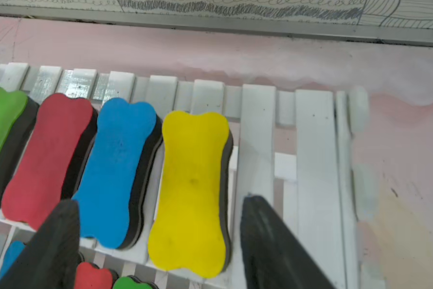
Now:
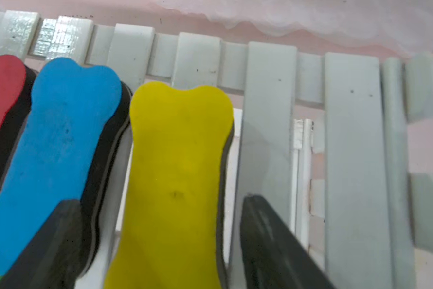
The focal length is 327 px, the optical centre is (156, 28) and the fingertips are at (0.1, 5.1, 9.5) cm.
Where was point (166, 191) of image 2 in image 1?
[186, 179]
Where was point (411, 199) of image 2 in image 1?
[353, 185]
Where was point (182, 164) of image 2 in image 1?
[196, 162]
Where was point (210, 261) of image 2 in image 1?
[216, 220]
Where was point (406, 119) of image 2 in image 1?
[350, 132]
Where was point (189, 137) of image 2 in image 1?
[201, 144]
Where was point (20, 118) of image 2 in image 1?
[89, 138]
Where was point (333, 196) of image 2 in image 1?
[301, 188]
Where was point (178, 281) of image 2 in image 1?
[196, 235]
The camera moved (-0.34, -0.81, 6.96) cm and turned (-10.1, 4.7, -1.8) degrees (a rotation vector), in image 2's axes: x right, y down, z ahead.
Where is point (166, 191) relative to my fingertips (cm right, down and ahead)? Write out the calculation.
In image 1: (186, 179)
Lens distortion: small
Without the rotation = (186, 179) rotated by (10.1, -4.7, 1.8) degrees = (154, 114)
Parallax in y = 114 - 191 = -77 px
Pixels from centre = 114 - 28 = 86 px
Depth = (focal length × move down - pixels from centre × move ahead) / parallax = (327 × (-0.81) - 86 × 6.96) / (-77) = (-264.87 - 598.56) / (-77) = -863.43 / (-77) = 11.2 cm
Right of the camera ≈ 0.3 cm
Down from the camera ≈ 5.2 cm
Offset = (right, down, depth) - fingertips = (0.3, 5.2, 11.2) - (0.1, 5.1, 9.5) = (0.2, 0.1, 1.7) cm
Between the fingers? maybe
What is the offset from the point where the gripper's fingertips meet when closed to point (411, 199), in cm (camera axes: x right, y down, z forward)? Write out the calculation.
In image 1: (353, 185)
Lens distortion: small
Without the rotation = (353, 185) rotated by (10.1, -4.7, 1.8) degrees = (303, 119)
Parallax in x = 303 - 411 = -108 px
Pixels from centre = 303 - 156 = 147 px
Depth = (focal length × move right - pixels from centre × move ahead) / parallax = (327 × (-0.34) - 147 × 6.96) / (-108) = (-111.18 - 1023.12) / (-108) = -1134.3 / (-108) = 10.5 cm
Right of the camera ≈ 8.2 cm
Down from the camera ≈ 5.1 cm
Offset = (right, down, depth) - fingertips = (8.2, 5.1, 10.5) - (0.1, 5.1, 9.5) = (8.1, 0.0, 1.0) cm
Between the fingers? no
